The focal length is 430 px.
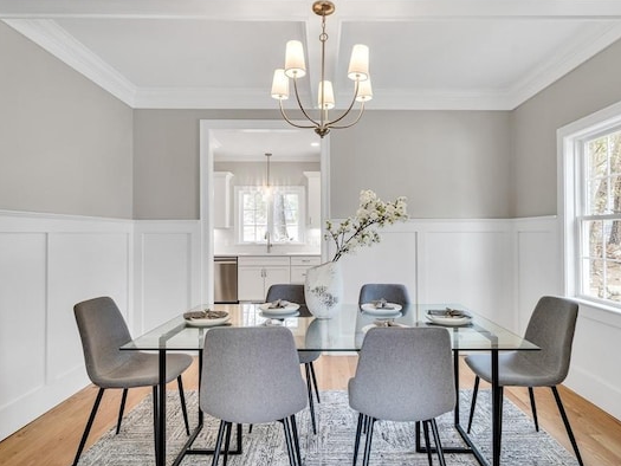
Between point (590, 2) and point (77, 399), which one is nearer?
point (590, 2)

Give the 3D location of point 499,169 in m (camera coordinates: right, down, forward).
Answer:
(1.90, -0.63, 4.18)

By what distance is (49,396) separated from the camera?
2.99 metres

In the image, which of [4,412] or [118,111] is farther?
[118,111]

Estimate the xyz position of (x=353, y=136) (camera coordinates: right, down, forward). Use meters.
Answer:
(0.42, -0.95, 4.17)

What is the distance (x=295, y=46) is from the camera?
2100mm

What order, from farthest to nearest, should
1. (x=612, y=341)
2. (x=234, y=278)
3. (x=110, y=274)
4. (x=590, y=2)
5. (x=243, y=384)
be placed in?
1. (x=234, y=278)
2. (x=110, y=274)
3. (x=612, y=341)
4. (x=590, y=2)
5. (x=243, y=384)

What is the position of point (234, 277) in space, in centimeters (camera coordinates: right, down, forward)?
(-123, 72, 700)

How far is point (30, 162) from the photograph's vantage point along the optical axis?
2.80 m

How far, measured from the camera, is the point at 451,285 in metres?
4.18

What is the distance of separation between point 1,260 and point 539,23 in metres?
3.66

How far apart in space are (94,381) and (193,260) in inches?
81.4

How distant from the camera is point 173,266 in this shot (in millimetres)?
4198

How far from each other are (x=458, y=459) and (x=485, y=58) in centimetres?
287

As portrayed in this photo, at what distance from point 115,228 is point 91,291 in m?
0.63

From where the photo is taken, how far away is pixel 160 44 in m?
3.12

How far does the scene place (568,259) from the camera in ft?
10.6

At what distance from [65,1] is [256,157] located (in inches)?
201

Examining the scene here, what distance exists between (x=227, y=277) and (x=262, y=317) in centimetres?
465

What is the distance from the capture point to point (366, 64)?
2122 millimetres

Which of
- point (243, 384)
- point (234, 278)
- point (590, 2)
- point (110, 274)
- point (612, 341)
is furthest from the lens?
point (234, 278)

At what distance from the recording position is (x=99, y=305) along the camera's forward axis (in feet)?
7.91

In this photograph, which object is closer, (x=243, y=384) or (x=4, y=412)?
(x=243, y=384)
